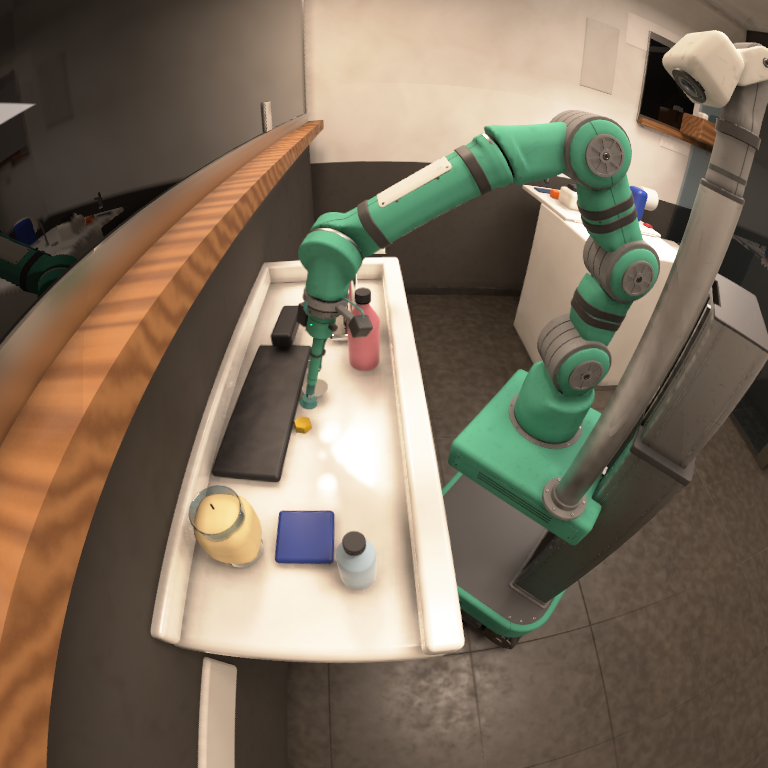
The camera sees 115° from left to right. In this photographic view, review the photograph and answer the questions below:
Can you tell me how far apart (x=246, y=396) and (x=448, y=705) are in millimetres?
1147

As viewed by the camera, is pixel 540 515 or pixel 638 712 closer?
pixel 540 515

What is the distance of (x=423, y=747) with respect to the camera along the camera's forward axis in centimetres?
82.0

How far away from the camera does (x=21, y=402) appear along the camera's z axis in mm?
209

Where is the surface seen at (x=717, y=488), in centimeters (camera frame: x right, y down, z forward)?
(180.1, 56.4, 146.3)

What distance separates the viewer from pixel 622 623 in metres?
1.07

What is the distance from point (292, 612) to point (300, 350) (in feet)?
1.82

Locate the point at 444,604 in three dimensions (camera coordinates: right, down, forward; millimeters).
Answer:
(76, 278, 425)

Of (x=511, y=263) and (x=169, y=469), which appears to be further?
(x=511, y=263)

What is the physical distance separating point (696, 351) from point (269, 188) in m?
0.84

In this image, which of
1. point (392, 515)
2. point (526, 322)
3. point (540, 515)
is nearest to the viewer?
point (392, 515)

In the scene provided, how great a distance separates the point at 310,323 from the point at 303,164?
1614mm

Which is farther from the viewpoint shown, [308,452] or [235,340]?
[235,340]

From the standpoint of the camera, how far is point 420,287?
103.96 inches

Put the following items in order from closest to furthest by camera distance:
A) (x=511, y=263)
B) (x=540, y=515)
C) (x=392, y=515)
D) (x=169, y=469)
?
1. (x=169, y=469)
2. (x=392, y=515)
3. (x=540, y=515)
4. (x=511, y=263)

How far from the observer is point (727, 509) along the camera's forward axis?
53.68 inches

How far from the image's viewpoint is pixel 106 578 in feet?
1.01

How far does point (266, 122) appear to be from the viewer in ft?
3.02

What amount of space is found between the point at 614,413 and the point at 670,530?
1487 millimetres

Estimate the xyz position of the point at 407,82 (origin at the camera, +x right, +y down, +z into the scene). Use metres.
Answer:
(0.132, -1.693, 1.687)

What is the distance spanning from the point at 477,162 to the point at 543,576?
3.165 feet

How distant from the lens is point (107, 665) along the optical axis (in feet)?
0.86

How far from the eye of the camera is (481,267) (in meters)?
2.57
